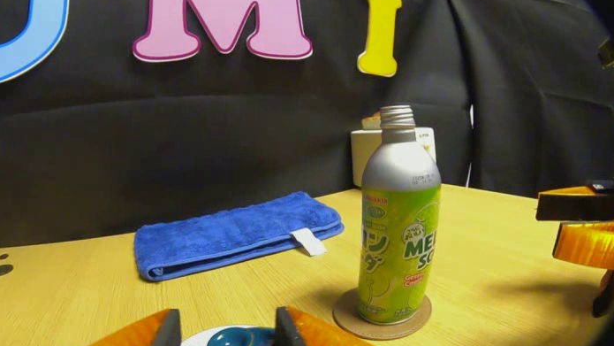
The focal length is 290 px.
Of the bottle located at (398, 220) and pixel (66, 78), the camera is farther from pixel (66, 78).
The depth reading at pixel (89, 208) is 38.1 cm.
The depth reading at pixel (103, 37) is 32.6 cm.
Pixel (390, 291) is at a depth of 20.2 cm.
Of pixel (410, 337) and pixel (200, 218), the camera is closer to pixel (410, 337).
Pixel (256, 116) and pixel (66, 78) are 36.0 cm apart.
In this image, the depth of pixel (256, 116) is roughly 53.4 cm.
